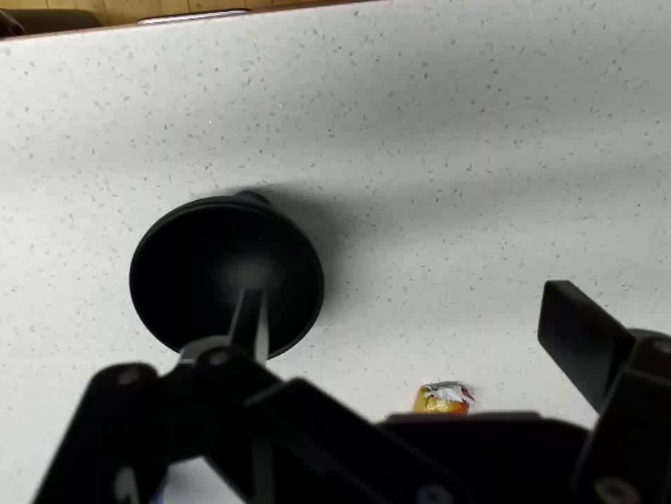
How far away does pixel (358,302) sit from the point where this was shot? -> about 41 centimetres
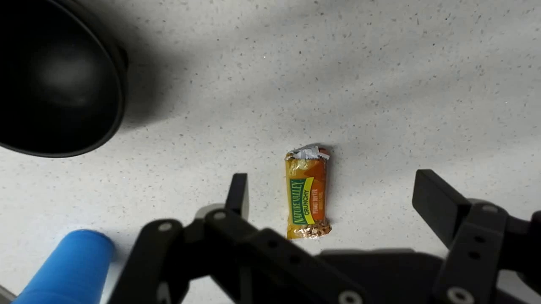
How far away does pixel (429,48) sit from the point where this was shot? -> about 27 centimetres
